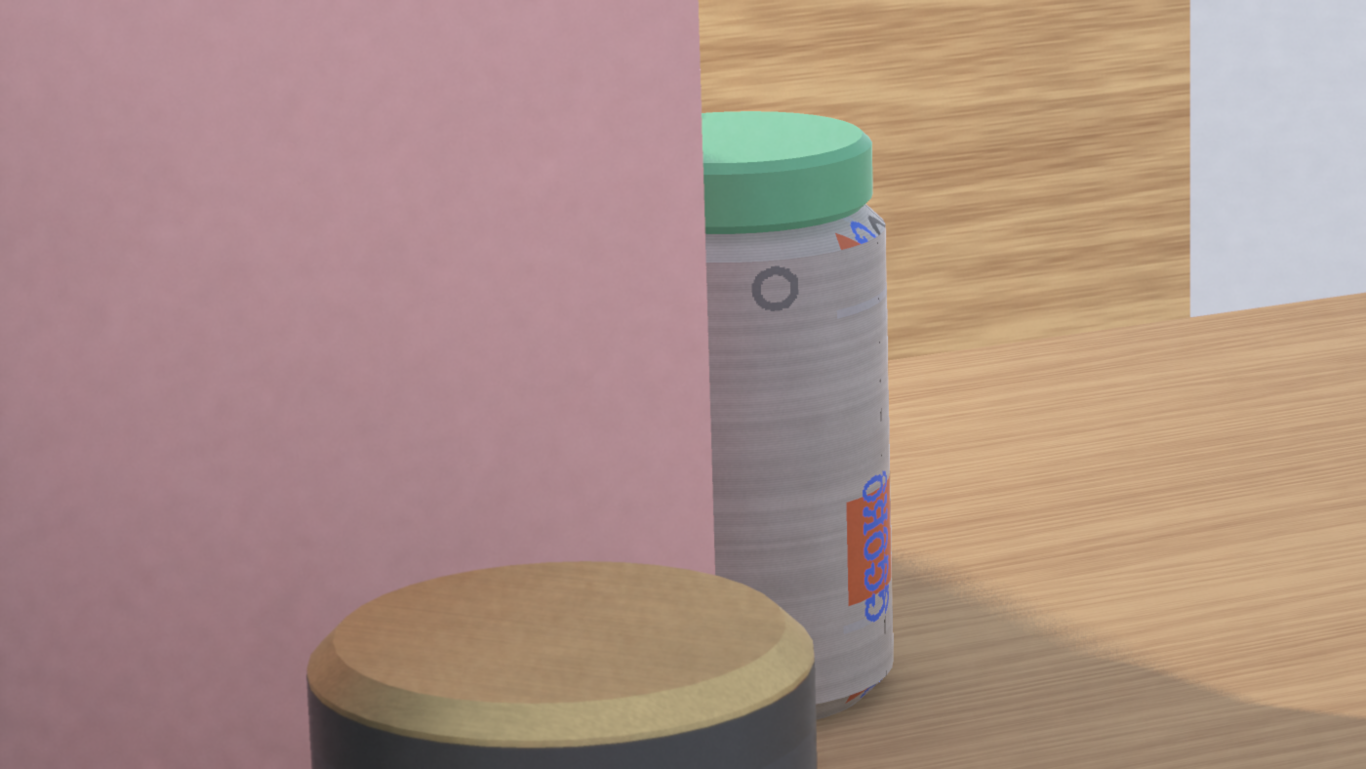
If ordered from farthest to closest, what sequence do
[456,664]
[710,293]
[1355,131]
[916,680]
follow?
1. [1355,131]
2. [916,680]
3. [710,293]
4. [456,664]

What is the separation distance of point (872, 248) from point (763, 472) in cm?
5.3

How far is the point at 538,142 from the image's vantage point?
692 mm

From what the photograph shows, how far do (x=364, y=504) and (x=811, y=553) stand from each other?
0.203m

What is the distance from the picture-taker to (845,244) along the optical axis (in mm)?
867

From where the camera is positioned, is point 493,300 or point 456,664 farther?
point 493,300

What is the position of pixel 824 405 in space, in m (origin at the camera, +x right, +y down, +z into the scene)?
(0.030, 0.004, 0.871)

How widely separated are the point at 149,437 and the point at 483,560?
0.217 feet

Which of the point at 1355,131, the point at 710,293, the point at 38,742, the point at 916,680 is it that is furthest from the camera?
the point at 1355,131

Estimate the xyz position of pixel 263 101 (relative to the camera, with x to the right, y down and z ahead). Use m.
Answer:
(-0.067, -0.045, 0.667)

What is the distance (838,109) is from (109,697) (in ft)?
2.713

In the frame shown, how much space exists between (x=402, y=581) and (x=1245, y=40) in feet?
16.422

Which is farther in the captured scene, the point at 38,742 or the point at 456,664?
the point at 38,742

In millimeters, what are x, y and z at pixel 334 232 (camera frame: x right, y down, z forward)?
(-57, -25, 678)

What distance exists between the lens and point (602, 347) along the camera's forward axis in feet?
2.318

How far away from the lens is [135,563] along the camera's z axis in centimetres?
67.3

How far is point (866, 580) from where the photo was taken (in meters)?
0.889

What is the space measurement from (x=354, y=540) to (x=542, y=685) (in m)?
0.116

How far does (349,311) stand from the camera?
2.238ft

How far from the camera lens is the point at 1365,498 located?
1042 millimetres

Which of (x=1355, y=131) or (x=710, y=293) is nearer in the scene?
(x=710, y=293)

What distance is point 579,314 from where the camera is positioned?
0.703m

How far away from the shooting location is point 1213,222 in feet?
14.915
